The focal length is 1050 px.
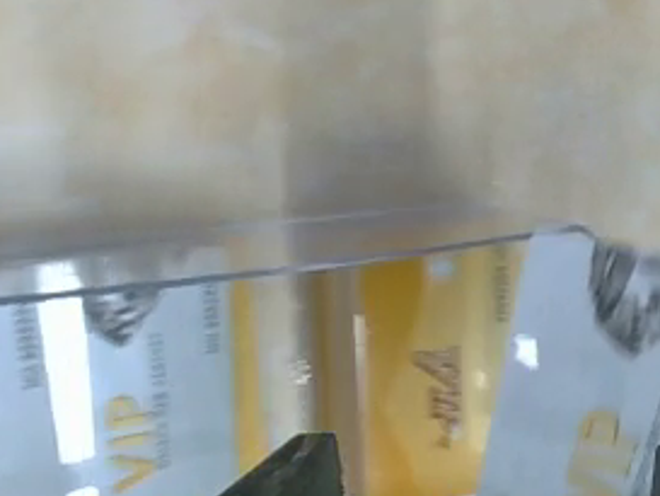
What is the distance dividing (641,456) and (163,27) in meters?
0.174

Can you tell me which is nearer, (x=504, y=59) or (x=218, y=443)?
(x=218, y=443)

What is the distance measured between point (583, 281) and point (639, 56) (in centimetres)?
19.1

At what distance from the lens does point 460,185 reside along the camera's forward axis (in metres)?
0.337

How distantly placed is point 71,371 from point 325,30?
0.120 m

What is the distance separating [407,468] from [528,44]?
0.140 m

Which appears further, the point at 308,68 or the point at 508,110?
the point at 508,110

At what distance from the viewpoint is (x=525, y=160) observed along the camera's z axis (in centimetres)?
34.4

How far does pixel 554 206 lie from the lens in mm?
351

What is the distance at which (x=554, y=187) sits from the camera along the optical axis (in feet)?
1.149

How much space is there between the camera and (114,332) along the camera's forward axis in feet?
0.919

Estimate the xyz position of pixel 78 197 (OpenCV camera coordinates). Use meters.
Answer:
(-0.066, -0.013, 0.294)

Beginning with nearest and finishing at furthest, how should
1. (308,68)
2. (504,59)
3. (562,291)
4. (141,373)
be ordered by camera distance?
(562,291)
(141,373)
(308,68)
(504,59)

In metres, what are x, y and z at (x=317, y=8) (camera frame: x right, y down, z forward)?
(-0.002, -0.068, 0.310)

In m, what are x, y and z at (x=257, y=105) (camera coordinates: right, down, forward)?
(-0.019, -0.040, 0.308)

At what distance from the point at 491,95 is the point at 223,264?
0.105 m

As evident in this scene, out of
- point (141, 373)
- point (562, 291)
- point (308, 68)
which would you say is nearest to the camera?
point (562, 291)

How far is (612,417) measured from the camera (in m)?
0.198

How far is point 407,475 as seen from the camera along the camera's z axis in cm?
31.6

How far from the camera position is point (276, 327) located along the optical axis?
0.994 ft

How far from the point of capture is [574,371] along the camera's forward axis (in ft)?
0.643

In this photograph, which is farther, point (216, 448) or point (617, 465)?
point (216, 448)
